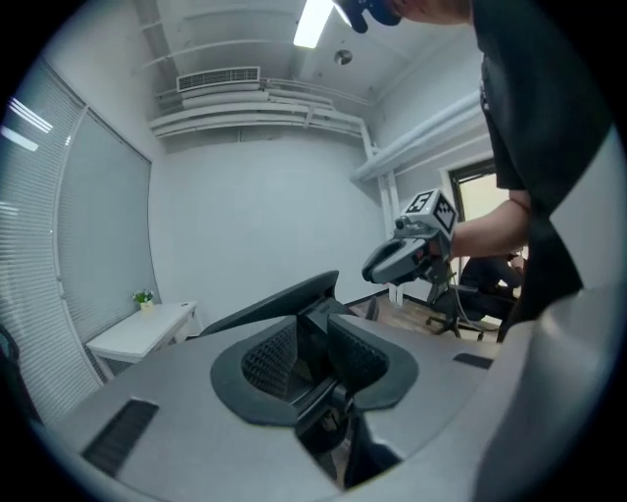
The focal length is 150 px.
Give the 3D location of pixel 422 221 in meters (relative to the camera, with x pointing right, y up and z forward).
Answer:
(0.174, 0.045, 0.201)

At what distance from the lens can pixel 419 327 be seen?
58.36 inches

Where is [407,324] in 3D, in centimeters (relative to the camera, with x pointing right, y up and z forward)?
(123.6, -98.6, 163.4)

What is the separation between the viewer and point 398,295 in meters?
2.153

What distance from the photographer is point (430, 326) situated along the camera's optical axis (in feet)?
4.671

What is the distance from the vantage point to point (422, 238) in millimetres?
192

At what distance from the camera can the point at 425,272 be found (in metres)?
0.202

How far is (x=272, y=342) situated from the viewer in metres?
0.073

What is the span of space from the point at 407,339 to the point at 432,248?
0.188 m

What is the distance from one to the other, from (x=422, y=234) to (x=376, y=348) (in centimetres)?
20.7

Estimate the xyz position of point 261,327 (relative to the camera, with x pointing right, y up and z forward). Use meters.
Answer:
(-0.031, -0.046, 0.079)

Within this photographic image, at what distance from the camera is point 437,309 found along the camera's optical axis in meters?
1.133

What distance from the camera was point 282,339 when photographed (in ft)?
0.258

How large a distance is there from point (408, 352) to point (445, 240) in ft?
0.703

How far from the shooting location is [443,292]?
1.204 metres
